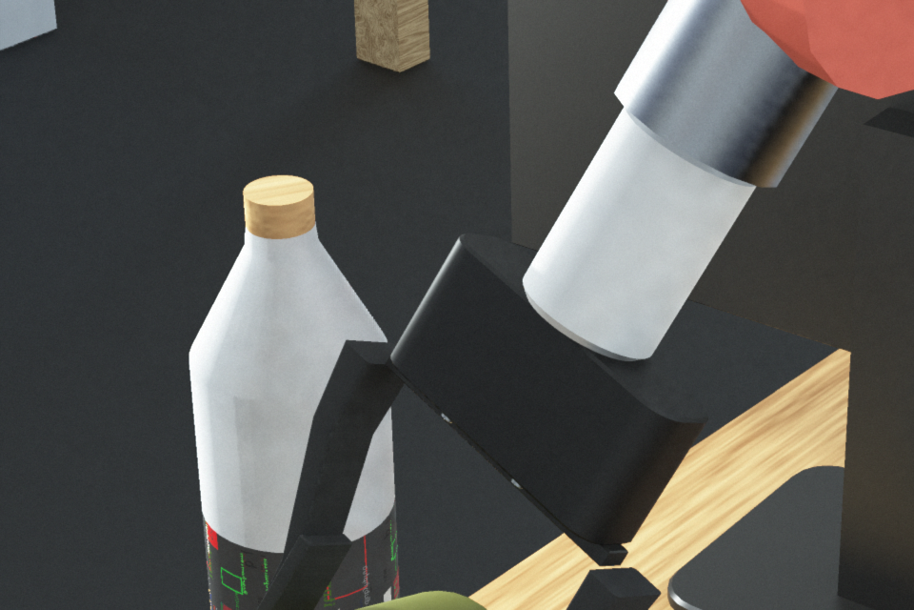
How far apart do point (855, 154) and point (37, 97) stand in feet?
10.209

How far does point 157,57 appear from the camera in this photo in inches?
171.11

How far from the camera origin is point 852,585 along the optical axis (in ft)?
4.306

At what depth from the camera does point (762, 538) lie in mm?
1371

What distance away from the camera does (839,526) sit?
1.380m

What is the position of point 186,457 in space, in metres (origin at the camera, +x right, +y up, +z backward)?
(-0.342, -0.193, -3.170)

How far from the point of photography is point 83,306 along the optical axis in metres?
3.539

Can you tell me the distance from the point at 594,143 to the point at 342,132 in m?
2.723

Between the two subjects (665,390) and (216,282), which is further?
(216,282)

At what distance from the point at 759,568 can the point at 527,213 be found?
0.760 ft

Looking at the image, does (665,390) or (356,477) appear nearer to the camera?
(665,390)

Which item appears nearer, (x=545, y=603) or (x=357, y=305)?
(x=357, y=305)

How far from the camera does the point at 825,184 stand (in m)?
1.256

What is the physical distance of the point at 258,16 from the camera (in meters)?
4.505

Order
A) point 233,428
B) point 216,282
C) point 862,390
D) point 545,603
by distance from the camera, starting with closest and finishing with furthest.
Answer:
point 233,428
point 862,390
point 545,603
point 216,282

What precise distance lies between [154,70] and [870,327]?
316.9 cm

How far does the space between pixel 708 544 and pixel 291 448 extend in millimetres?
361

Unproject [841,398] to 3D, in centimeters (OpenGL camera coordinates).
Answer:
(23.3, -5.7, -152.2)

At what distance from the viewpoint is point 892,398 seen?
1.248 meters

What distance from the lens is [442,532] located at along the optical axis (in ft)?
9.857

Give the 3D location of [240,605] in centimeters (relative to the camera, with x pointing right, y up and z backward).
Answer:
(-9.8, -13.5, -113.3)

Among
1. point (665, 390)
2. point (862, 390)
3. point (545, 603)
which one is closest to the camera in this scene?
point (665, 390)

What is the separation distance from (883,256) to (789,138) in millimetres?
500
